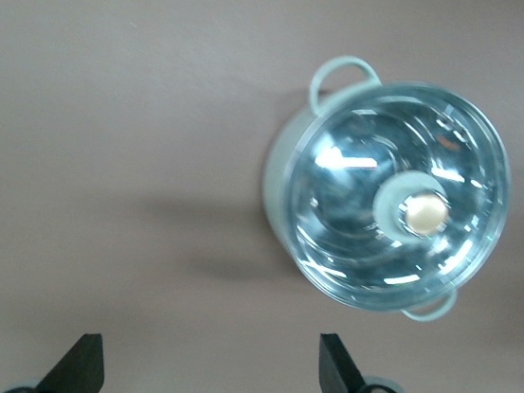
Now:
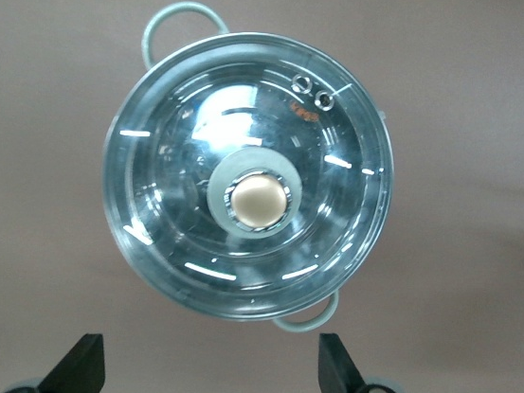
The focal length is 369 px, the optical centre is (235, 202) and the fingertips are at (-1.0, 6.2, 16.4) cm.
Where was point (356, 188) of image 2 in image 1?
[469, 198]
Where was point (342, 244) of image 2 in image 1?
[459, 247]
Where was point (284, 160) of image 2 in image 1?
[435, 181]
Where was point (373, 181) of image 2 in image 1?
[481, 192]
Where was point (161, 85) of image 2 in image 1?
[332, 122]
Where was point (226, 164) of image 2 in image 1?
[392, 184]
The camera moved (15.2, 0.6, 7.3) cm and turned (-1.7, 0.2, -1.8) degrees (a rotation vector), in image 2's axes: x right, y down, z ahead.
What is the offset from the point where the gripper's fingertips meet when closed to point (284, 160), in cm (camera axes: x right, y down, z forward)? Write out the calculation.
In image 1: (435, 181)
Lens distortion: small
Corrected for the turn = (435, 181) rotated by (1.7, -0.2, 1.8) degrees = (434, 176)
Shift in x = 434 - 284 = 150 px
Pixels from centre = 434 - 235 = 199 px
Depth = (focal length · move right - pixels from centre · move ahead) / shift = (369 · 15.2 - 199 · 7.3) / 150 = (5608.8 - 1452.7) / 150 = 4156.1 / 150 = 27.7 cm
Right of the camera = (x - centre x) · depth / focal length = (284 - 235) · 27.7 / 369 = 3.7 cm
Down from the camera = (y - centre y) · depth / focal length = (160 - 202) · 27.7 / 369 = -3.2 cm
Offset = (right, down, depth) - fingertips = (3.7, -3.2, 27.7) - (-1.0, 6.2, 16.4) = (4.7, -9.4, 11.3) cm
Between the fingers? no
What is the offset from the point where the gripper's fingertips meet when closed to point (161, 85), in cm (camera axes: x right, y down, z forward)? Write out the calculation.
In image 1: (332, 122)
Lens distortion: small
Corrected for the turn = (332, 122) rotated by (1.7, -0.2, 1.8) degrees = (334, 114)
Shift in x = 334 - 161 = 173 px
Pixels from centre = 334 - 235 = 99 px
Depth = (focal length · move right - pixels from centre · move ahead) / shift = (369 · 15.2 - 99 · 7.3) / 173 = (5608.8 - 722.7) / 173 = 4886.1 / 173 = 28.2 cm
Right of the camera = (x - centre x) · depth / focal length = (161 - 235) · 28.2 / 369 = -5.7 cm
Down from the camera = (y - centre y) · depth / focal length = (85 - 202) · 28.2 / 369 = -8.9 cm
Offset = (right, down, depth) - fingertips = (-5.7, -8.9, 28.2) - (-1.0, 6.2, 16.4) = (-4.7, -15.1, 11.8) cm
Between the fingers? no
